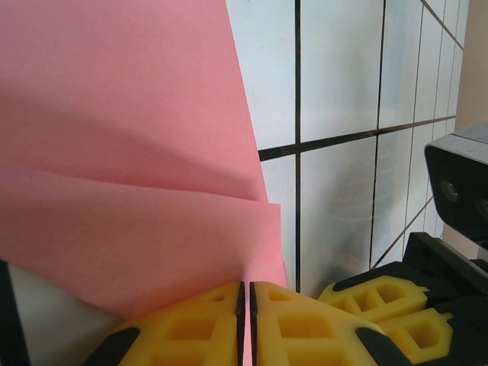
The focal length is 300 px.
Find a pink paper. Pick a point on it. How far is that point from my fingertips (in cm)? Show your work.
Where the fingertips would meet: at (247, 294), depth ≈ 9.4 cm
Pink paper: at (133, 249), depth ≈ 6.7 cm
Ahead = object depth − fingertip depth = 6.7 − 9.4 = -2.7 cm
Right of the fingertips ≈ -2.6 cm
Down from the fingertips ≈ -2.0 cm
Distance = √(ahead² + right² + down²) = √((-2.7)² + (-2.6)² + (-2.0)²) = 4.2 cm
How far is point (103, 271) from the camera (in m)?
0.063
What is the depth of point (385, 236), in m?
0.240
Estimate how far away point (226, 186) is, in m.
0.093
